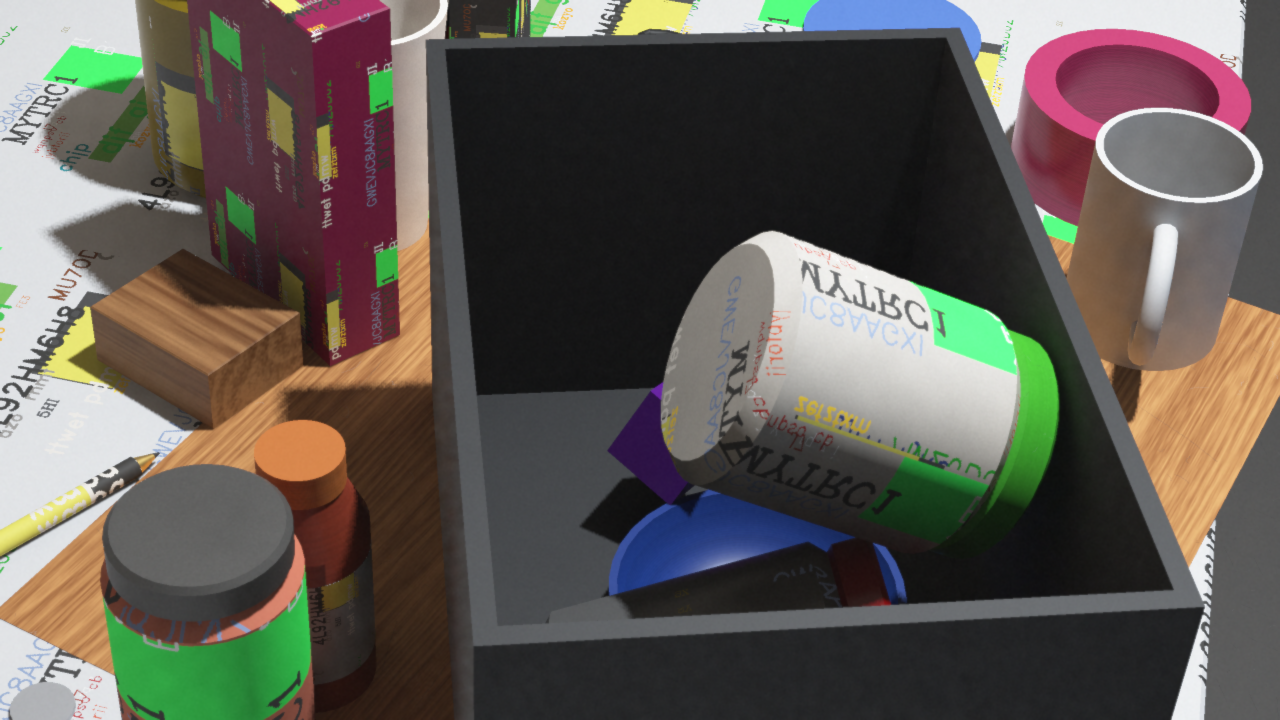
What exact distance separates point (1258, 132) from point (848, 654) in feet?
6.93

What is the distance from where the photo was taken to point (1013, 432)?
27.09 inches

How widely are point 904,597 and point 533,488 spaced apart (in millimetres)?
159

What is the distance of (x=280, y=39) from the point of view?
850 millimetres

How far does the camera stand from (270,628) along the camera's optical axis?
2.259 ft

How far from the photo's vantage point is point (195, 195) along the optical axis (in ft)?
3.35

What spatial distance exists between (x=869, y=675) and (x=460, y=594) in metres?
0.13

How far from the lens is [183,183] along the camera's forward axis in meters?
1.01

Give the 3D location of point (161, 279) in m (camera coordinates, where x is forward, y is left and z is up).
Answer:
(0.926, 0.198, 0.033)

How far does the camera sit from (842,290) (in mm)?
671

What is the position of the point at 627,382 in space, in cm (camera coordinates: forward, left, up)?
(92.4, 0.5, -0.9)

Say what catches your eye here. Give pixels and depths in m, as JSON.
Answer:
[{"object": "jar", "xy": [207, 599], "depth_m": 0.670}]

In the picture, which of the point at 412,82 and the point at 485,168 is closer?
the point at 485,168

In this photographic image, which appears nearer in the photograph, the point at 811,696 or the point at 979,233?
the point at 811,696

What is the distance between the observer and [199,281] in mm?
926

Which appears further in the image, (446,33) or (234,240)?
(446,33)

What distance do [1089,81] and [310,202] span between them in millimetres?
405

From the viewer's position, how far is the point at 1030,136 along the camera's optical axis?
1036mm
